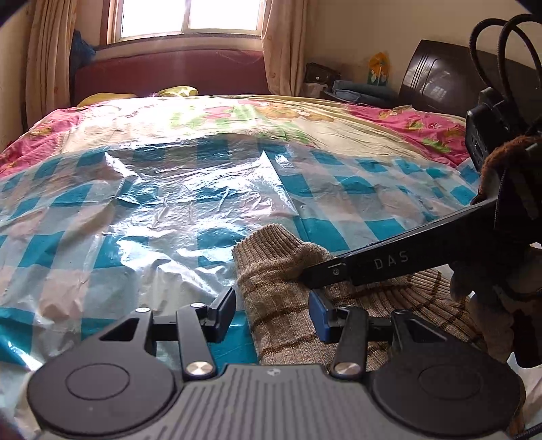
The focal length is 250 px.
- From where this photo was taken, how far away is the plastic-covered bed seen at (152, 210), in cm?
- 29.1 cm
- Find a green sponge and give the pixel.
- green sponge not found
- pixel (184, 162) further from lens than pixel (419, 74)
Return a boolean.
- false
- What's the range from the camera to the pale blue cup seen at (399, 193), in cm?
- no pale blue cup in view
